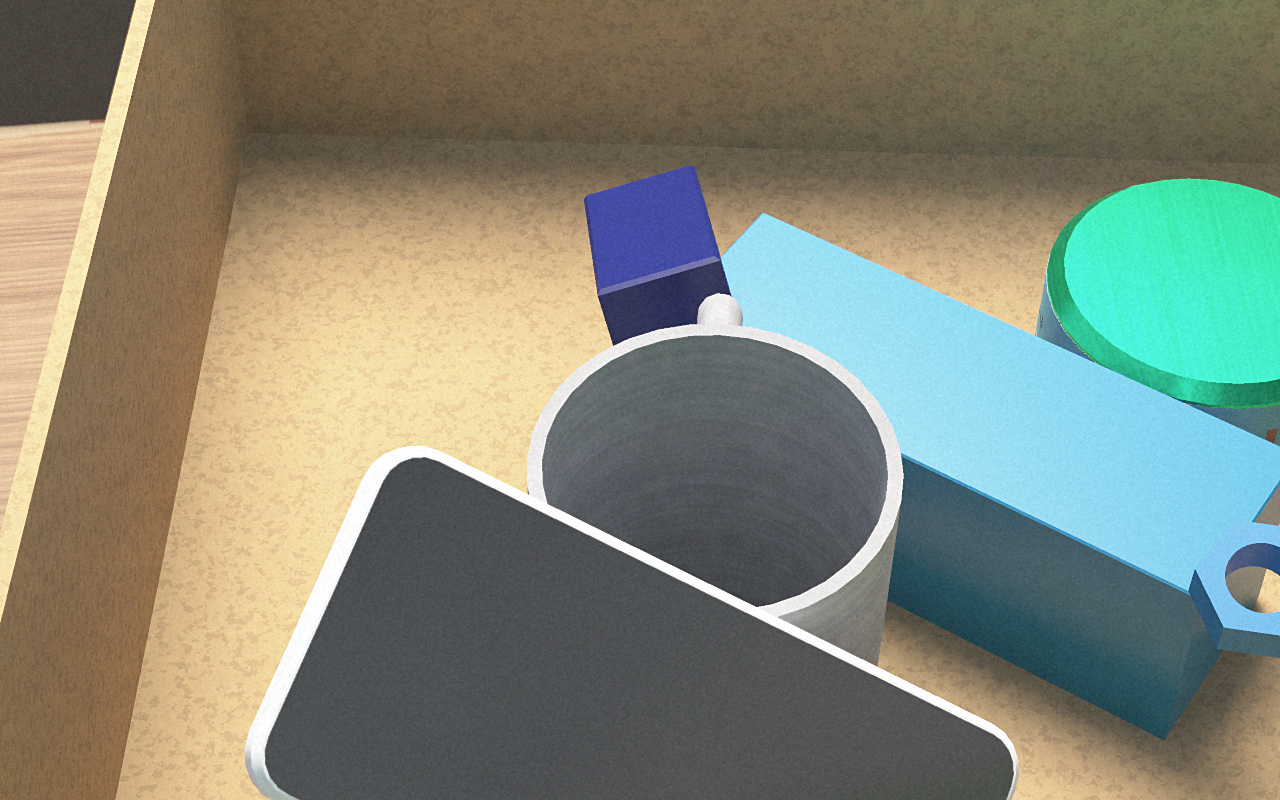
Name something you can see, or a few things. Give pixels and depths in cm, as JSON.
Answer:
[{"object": "phone", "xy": [575, 672], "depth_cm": 47.9}]

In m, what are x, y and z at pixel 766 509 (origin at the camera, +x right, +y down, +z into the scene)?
(0.028, 0.024, 0.587)

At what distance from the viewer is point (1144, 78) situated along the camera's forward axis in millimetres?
753

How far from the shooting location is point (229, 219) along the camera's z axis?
74.9 cm

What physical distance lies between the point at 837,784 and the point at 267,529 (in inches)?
8.77

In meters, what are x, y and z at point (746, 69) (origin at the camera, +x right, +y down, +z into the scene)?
(0.030, -0.094, 0.754)

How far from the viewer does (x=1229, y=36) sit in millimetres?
741

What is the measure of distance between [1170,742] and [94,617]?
25.2cm

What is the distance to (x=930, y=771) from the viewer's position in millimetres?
503

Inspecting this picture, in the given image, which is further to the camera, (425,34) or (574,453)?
(425,34)

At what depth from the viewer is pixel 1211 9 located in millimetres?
735

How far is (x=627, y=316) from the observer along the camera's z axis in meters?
0.609

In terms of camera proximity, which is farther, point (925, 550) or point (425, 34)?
point (425, 34)

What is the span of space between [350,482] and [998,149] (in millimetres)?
222

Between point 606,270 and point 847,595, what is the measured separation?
0.445 ft

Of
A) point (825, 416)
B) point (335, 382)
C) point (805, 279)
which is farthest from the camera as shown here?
point (335, 382)

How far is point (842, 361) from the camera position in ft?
2.104

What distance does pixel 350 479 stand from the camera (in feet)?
2.243
